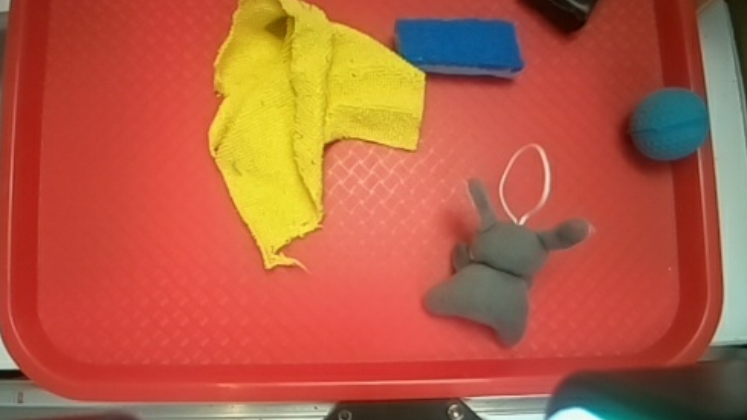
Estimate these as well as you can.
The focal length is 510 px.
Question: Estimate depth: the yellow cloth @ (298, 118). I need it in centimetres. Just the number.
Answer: 26.9

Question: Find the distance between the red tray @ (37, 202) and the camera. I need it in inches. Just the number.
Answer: 11.3

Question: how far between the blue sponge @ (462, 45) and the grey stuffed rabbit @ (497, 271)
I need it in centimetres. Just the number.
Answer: 12.9

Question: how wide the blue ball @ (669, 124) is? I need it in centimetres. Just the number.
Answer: 4.0

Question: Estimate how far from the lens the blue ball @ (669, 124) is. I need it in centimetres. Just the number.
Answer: 26.5

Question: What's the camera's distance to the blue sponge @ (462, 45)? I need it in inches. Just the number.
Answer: 10.9

